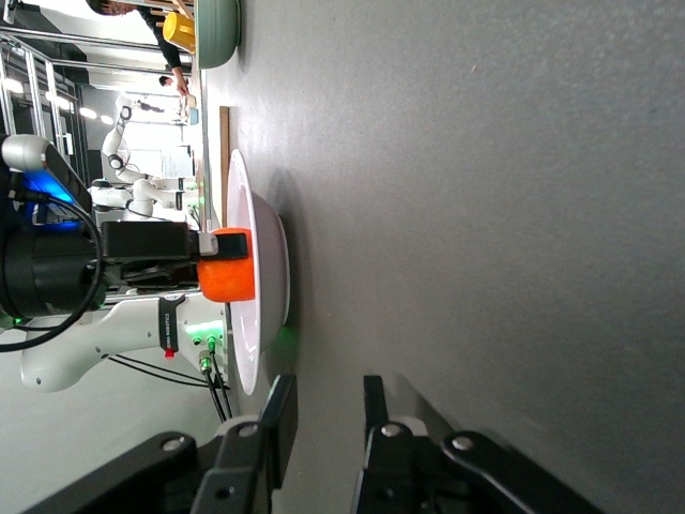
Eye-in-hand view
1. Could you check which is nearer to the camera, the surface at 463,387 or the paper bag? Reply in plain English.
No paper bag in view, so I can't say.
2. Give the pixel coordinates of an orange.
227,280
